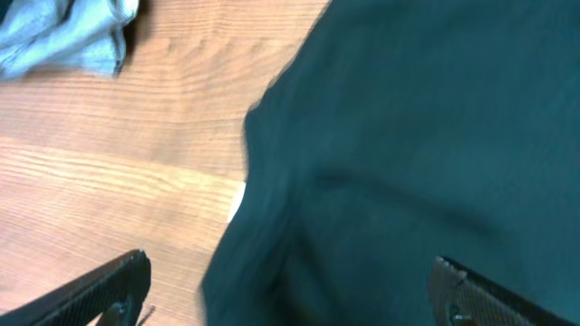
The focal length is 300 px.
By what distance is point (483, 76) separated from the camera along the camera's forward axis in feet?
0.666

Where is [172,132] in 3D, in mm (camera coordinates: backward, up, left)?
(-276, 29, 111)

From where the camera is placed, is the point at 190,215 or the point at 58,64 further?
the point at 58,64

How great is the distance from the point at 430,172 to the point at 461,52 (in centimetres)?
8.9

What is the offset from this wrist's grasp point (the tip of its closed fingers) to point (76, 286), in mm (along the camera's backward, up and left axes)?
(28, 5, 48)

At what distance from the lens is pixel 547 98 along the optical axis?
0.627ft

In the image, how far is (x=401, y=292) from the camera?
0.693 ft

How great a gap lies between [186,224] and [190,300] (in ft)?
0.219

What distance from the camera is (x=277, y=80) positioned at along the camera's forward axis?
0.249 m

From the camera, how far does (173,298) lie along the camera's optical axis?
26.4cm

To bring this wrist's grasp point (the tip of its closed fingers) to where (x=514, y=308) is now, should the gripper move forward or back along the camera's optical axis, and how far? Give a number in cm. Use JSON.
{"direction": "back", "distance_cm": 3.3}

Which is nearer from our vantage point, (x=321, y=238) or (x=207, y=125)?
(x=321, y=238)

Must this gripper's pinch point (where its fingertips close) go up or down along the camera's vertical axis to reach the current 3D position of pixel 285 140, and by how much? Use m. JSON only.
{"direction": "up", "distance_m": 0.052}

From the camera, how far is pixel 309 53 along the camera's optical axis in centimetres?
24.1

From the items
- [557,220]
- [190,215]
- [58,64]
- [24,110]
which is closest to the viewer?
[557,220]

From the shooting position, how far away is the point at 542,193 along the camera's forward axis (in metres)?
0.190

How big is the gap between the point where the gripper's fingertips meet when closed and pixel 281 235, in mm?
146

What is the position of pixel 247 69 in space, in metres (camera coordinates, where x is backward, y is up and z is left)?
(-0.258, 0.083, 0.038)

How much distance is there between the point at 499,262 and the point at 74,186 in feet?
1.266

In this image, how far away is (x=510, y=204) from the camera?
0.638 ft

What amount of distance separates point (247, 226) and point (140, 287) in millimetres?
159

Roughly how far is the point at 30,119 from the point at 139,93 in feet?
0.503

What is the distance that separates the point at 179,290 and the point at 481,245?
245 mm

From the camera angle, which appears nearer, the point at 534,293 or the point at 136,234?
the point at 534,293

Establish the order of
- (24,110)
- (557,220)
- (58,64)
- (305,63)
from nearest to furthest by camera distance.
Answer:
(557,220) → (305,63) → (58,64) → (24,110)

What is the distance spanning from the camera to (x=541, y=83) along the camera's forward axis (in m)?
0.192

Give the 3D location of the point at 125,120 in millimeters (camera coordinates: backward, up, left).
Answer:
(-293, 43, 166)
